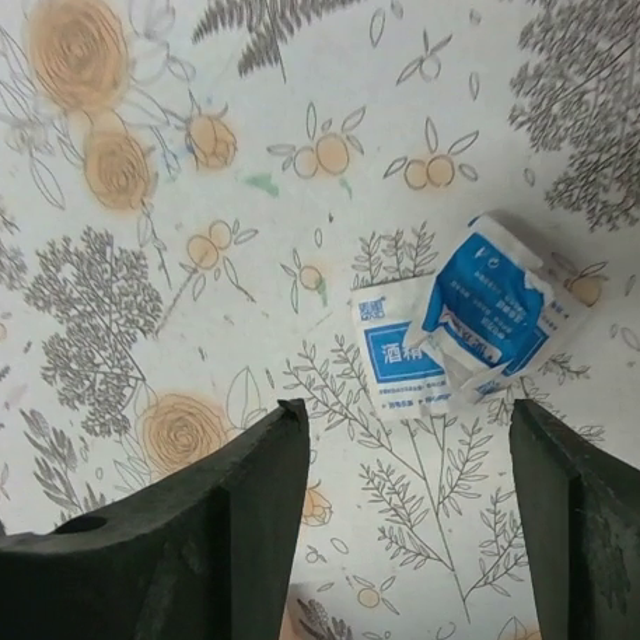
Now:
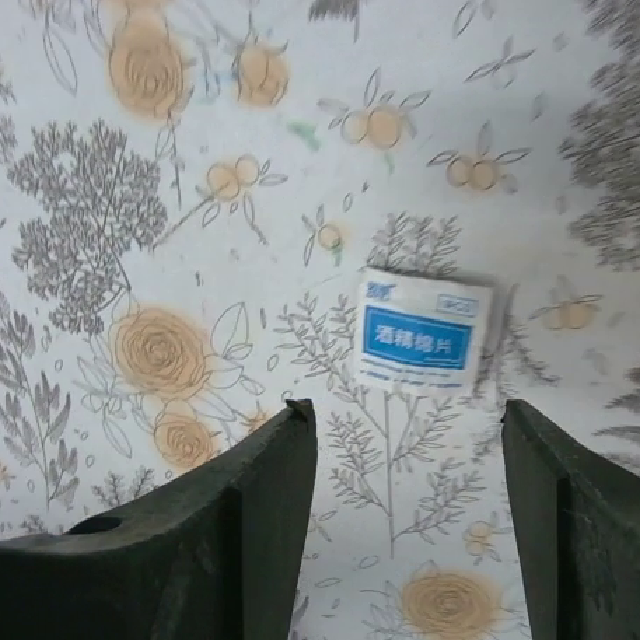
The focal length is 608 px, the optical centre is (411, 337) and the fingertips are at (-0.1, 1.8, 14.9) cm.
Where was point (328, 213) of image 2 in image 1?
[303, 254]
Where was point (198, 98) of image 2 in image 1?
[163, 180]
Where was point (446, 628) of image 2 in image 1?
out of view
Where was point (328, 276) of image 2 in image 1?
[319, 318]
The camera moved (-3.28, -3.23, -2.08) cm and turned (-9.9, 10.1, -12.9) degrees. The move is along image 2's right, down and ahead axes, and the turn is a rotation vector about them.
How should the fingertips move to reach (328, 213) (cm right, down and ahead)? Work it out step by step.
Same point in image 1: (303, 254)
Lens distortion: small
With the camera's turn undone = (303, 254) rotated by (9.9, -10.1, 12.9) degrees = (217, 100)
Parallax in y = 100 - 213 = -113 px
Pixels from centre = 100 - 337 = -237 px
Depth = (focal length × move down - pixels from centre × move ahead) / parallax = (608 × (-3.23) - (-237) × (-2.08)) / (-113) = (-1963.84 - 492.96) / (-113) = -2456.8 / (-113) = 21.7 cm
Right of the camera = (x - centre x) × depth / focal length = (328 - 411) × 21.7 / 608 = -3.0 cm
Down from the camera = (y - centre y) × depth / focal length = (213 - 337) × 21.7 / 608 = -4.4 cm
From the fingertips = (right, down, depth) - fingertips = (-3.0, -4.4, 21.7) - (-0.1, 1.8, 14.9) = (-2.9, -6.2, 6.8) cm
Between the fingers? no
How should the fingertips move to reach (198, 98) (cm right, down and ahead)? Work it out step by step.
Same point in image 1: (163, 180)
Lens distortion: small
With the camera's turn undone = (163, 180) rotated by (9.9, -10.1, 12.9) degrees = (66, -35)
Parallax in y = -35 - 98 = -133 px
Pixels from centre = -35 - 337 = -372 px
Depth = (focal length × move down - pixels from centre × move ahead) / parallax = (608 × (-3.23) - (-372) × (-2.08)) / (-133) = (-1963.84 - 773.76) / (-133) = -2737.6 / (-133) = 20.6 cm
Right of the camera = (x - centre x) × depth / focal length = (198 - 411) × 20.6 / 608 = -7.2 cm
Down from the camera = (y - centre y) × depth / focal length = (98 - 337) × 20.6 / 608 = -8.1 cm
From the fingertips = (right, down, depth) - fingertips = (-7.2, -8.1, 20.6) - (-0.1, 1.8, 14.9) = (-7.1, -9.9, 5.7) cm
Between the fingers? no
